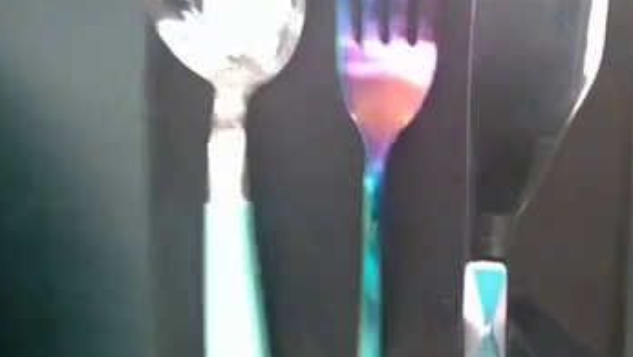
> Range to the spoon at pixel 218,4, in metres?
roughly 0.155 m
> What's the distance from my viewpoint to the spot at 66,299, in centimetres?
roughly 18.6 cm
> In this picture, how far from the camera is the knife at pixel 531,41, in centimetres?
roughly 10.2 cm
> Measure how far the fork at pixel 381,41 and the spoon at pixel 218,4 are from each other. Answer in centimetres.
roughly 4.1 cm
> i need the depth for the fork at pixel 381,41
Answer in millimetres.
roughly 147 mm
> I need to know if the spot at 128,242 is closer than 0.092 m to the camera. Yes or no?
no
